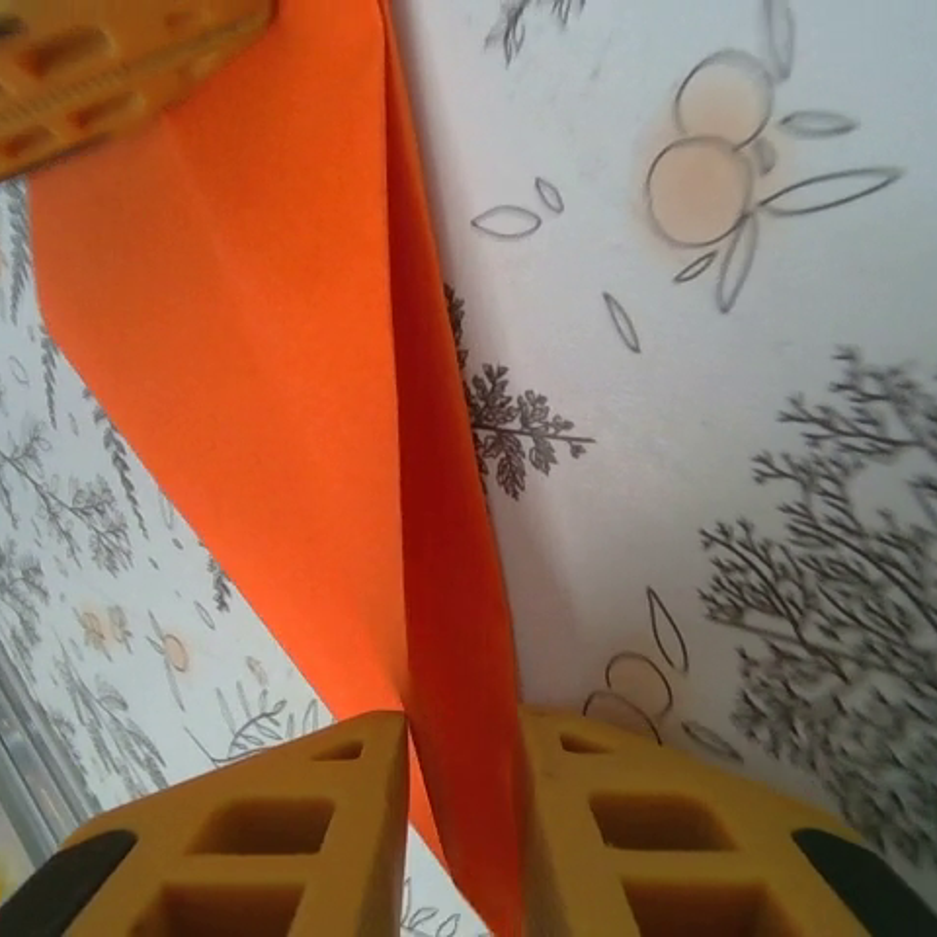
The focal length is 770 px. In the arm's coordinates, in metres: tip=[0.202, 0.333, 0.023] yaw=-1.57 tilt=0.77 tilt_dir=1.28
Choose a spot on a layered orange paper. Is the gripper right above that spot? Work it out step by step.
Layered orange paper: pixel (235, 258)
Going straight down, the gripper lands at: (476, 737)
Error right in the picture ≈ -0.048 m
Error up in the picture ≈ 0.058 m
Picture right, in the arm's axes = (cos(yaw), sin(yaw)) = (cos(-1.57), sin(-1.57)) = (0.001, -1.000)
Picture up, in the arm's axes = (-sin(yaw), cos(yaw)) = (1.000, 0.001)
Move = error right × picture right + error up × picture up = -0.048 × (0.001, -1.000) + 0.058 × (1.000, 0.001) = (0.058, 0.048) m
Goal = tip + move = (0.202, 0.333) + (0.058, 0.048) = (0.260, 0.381) m
Length of the move = √(0.058² + 0.048²) = 0.075 m
Lined up (within 0.02 m)? 0.075 ≥ 0.02, so no
